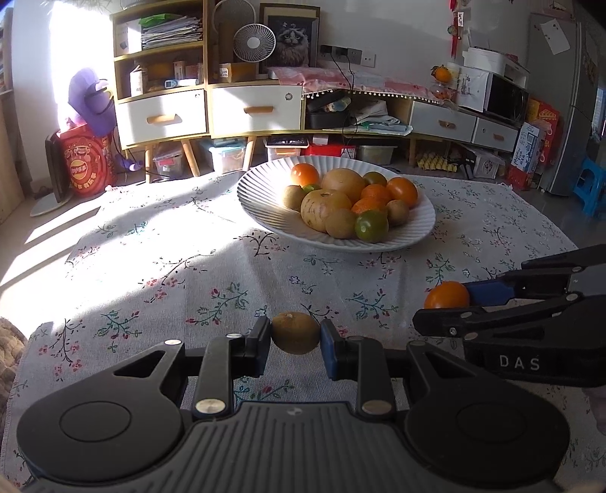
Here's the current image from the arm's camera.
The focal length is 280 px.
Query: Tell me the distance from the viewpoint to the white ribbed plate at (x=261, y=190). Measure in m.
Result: I'd estimate 0.301 meters.
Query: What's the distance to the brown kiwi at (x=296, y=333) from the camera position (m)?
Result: It's 0.139 meters away.
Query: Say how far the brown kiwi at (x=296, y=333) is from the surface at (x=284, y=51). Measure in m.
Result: Around 1.359 meters, point to point.
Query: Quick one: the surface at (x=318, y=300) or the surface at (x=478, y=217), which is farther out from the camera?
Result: My answer is the surface at (x=478, y=217).
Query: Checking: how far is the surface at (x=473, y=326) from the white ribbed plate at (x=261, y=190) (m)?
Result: approx 0.247 meters
